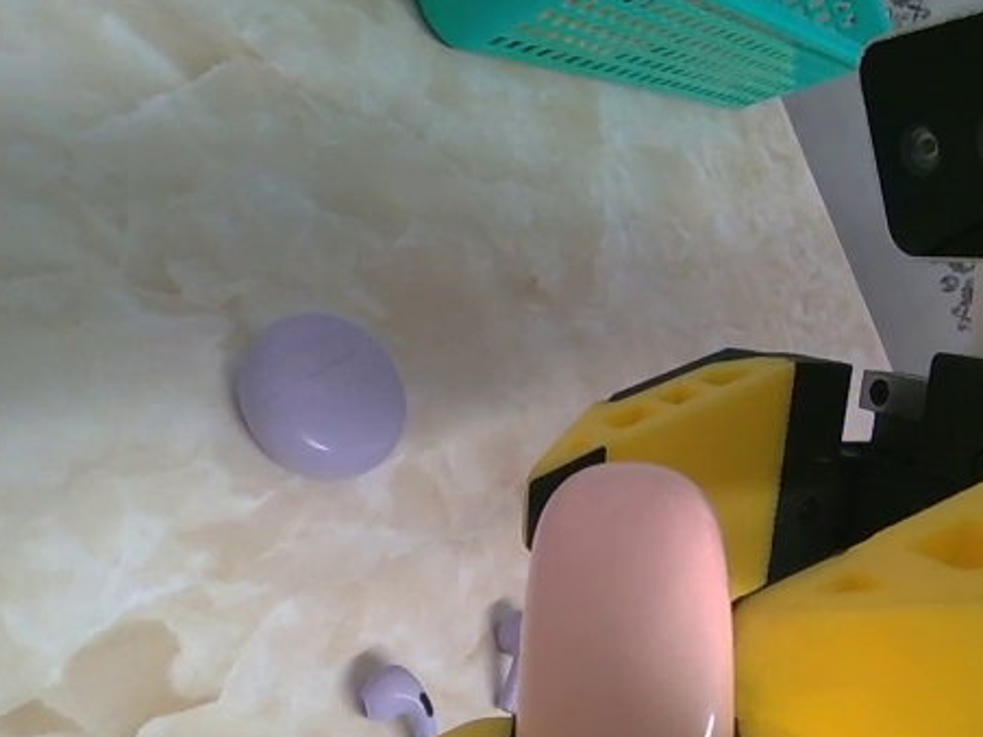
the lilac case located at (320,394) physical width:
4.8 centimeters
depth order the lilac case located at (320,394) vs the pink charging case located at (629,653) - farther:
the lilac case
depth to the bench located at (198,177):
25.2 centimeters
